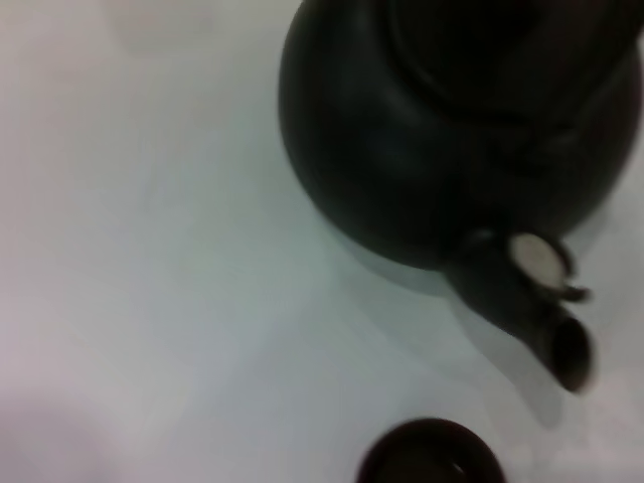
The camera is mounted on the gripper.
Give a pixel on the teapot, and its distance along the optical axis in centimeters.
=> (453, 132), 18.2 cm
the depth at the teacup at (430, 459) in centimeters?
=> 23.0
